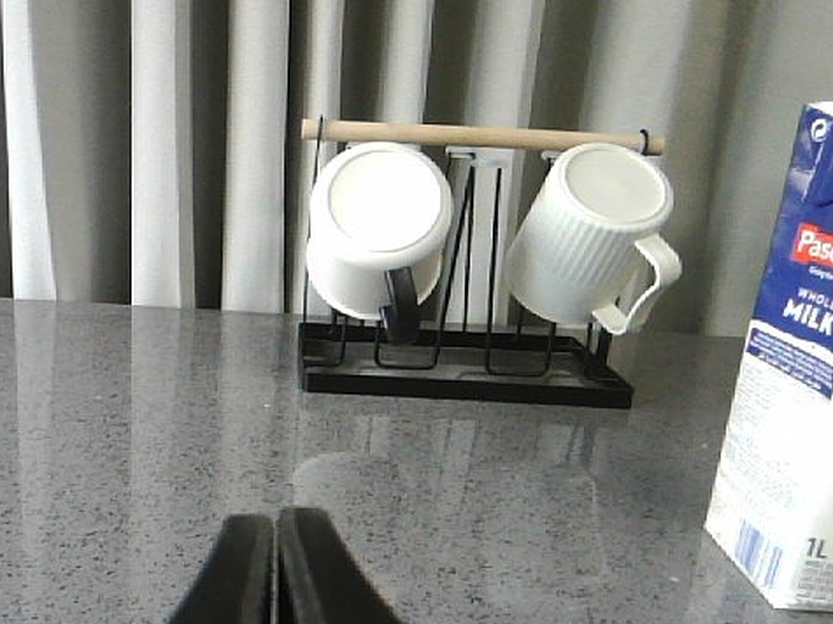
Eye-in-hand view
<question>Does the cup appear somewhere other than right of the photo's centre?
a: yes
b: no</question>
<answer>b: no</answer>
<question>To slide the carton @ (x=777, y=516) toward the centre of the photo, which side of it should I push, left or right?
a: left
b: right</question>
<answer>b: right</answer>
<question>Which side of the cup do I nudge, left or right, so it ends up closer to the middle of the image?
a: right
b: left</question>
<answer>a: right</answer>
